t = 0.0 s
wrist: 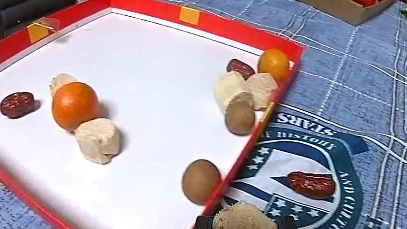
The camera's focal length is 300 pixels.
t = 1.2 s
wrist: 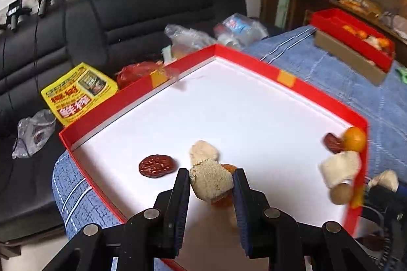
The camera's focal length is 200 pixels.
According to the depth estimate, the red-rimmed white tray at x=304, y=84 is 26 cm from the camera.
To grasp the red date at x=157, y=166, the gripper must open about 2 cm.
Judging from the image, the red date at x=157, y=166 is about 3 cm long.
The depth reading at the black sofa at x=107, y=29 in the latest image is 80 cm.
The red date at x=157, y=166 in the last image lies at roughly 16 cm from the camera.
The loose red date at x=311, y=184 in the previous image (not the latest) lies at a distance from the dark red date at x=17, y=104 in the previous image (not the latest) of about 22 cm.
